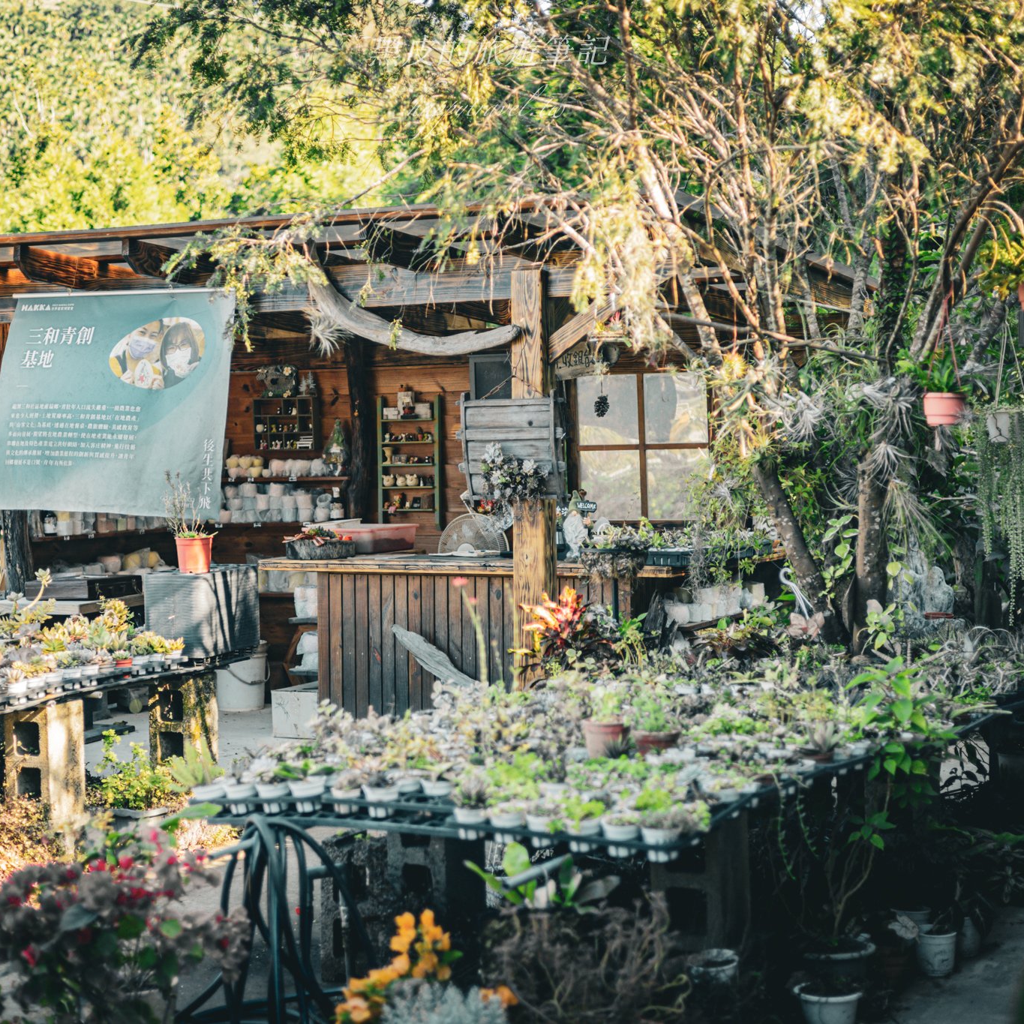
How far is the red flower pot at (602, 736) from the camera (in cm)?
460.9
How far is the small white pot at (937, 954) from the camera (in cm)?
485.5
